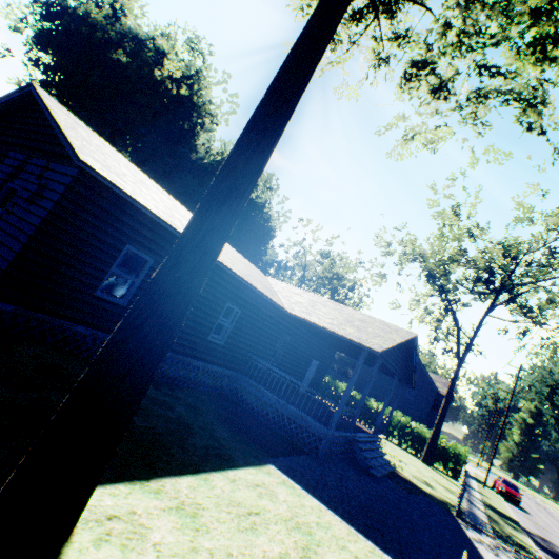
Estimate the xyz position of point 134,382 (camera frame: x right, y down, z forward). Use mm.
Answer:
(-1746, 1233, 4236)

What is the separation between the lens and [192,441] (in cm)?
867

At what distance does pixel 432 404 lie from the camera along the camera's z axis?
1649 inches

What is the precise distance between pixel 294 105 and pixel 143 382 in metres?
4.67

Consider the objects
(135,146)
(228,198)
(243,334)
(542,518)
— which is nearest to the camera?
(228,198)

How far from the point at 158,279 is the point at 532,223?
26181 mm

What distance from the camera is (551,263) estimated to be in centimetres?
2435

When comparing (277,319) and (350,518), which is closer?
(350,518)

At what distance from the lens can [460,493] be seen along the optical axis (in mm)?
15965

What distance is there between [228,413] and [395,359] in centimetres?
935

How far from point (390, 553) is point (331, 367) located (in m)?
41.1

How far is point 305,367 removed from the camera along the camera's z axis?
21.3 meters

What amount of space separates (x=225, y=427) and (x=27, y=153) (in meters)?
10.2

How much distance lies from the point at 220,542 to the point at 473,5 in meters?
16.3

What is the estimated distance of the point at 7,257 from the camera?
7.80m

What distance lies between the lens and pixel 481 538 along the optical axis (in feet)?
44.3

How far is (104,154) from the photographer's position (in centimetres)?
1008

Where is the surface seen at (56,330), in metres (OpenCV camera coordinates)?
(-5.70, 1.26, 8.97)

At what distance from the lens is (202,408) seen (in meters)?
11.7

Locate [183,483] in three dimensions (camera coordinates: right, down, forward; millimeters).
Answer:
(-1763, 3773, 6595)

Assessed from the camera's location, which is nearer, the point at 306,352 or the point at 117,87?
the point at 306,352

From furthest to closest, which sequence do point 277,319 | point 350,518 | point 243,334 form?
point 277,319 > point 243,334 > point 350,518

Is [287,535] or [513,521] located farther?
[513,521]
